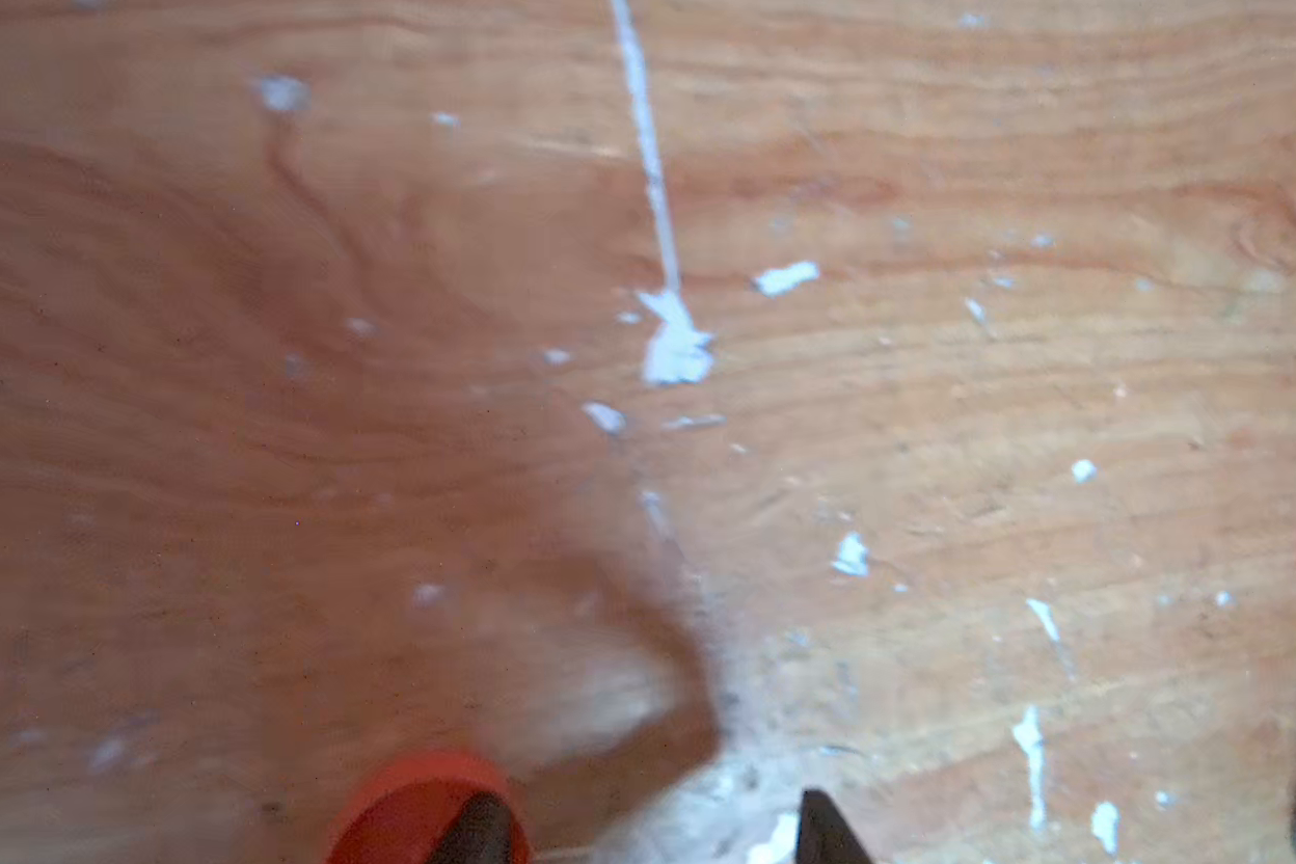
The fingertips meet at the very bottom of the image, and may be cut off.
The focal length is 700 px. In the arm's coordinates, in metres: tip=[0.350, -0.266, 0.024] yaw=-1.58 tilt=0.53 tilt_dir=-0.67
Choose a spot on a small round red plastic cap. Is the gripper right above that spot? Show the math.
Small round red plastic cap: pixel (388, 829)
Spot straight below the gripper: (619, 795)
Offset right in the picture ~ -0.032 m
Offset up in the picture ~ 0.002 m
Picture right, in the arm's axes = (cos(yaw), sin(yaw)) = (cos(-1.58), sin(-1.58)) = (-0.009, -1.000)
Picture up, in the arm's axes = (-sin(yaw), cos(yaw)) = (1.000, -0.009)
Move = offset right * picture right + offset up * picture up = -0.032 * (-0.009, -1.000) + 0.002 * (1.000, -0.009) = (0.002, 0.032) m
Goal = tip + move = (0.350, -0.266) + (0.002, 0.032) = (0.352, -0.234) m
Length of the move = sqrt(0.002**2 + 0.032**2) = 0.032 m
Lined up (within 0.02 m)? 0.032 >= 0.02, so no
